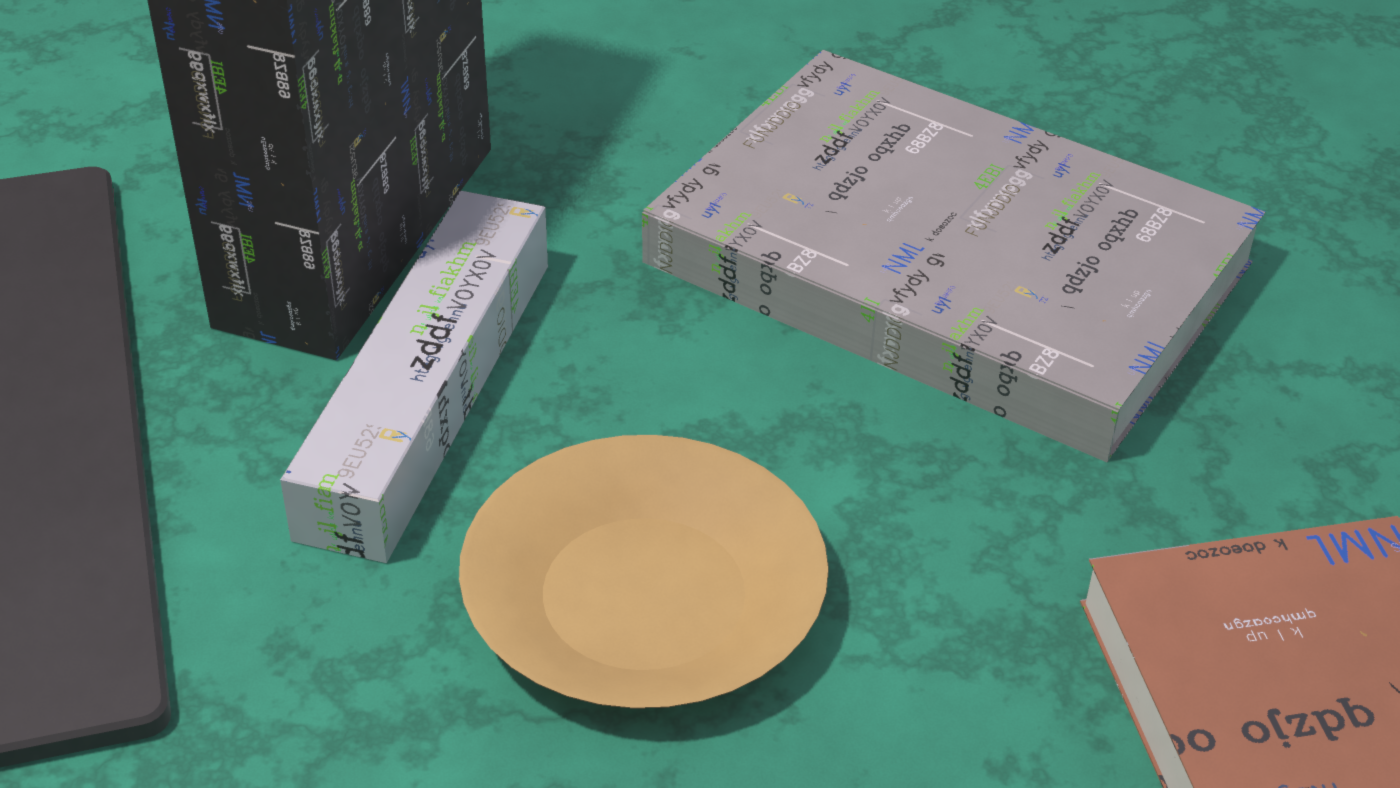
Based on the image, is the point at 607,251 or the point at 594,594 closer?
the point at 594,594

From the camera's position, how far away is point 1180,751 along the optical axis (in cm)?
71.4

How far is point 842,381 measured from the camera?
891mm

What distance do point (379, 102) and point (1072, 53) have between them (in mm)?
403

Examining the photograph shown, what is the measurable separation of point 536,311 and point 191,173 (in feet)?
0.544

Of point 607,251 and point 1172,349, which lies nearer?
point 1172,349

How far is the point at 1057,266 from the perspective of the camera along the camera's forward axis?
0.905m

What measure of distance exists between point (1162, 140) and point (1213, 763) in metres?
0.413

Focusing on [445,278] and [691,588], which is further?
[445,278]

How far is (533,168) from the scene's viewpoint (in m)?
1.002

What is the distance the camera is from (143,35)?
3.554 feet

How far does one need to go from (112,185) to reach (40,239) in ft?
0.175

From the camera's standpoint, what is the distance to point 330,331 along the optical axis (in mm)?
883

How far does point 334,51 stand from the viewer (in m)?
0.819

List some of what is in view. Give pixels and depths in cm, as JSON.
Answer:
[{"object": "book", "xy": [957, 248], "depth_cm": 91.3}, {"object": "plate", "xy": [643, 571], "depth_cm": 80.1}]

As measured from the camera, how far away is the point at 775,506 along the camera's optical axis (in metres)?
0.810

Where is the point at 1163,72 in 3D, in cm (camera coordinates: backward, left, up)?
(-107.4, -24.5, 17.0)

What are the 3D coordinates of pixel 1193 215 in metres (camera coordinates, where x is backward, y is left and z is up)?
(-0.934, -0.227, 0.082)
